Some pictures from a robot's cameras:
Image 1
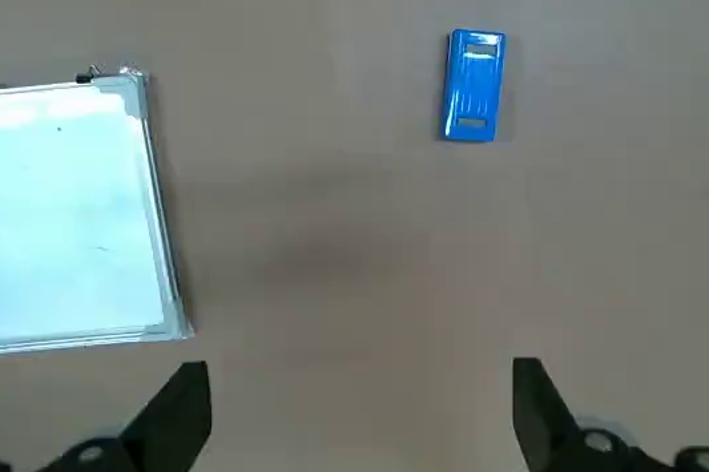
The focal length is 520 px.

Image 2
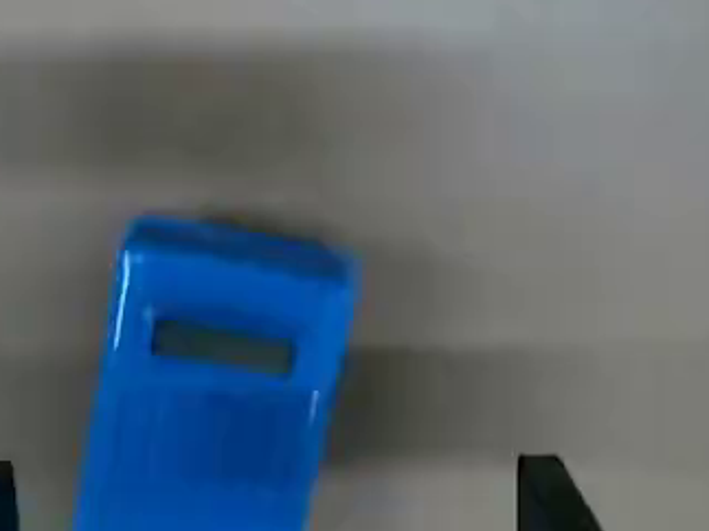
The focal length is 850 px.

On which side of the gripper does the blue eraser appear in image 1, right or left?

Right

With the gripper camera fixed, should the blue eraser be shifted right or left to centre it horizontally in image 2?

Right

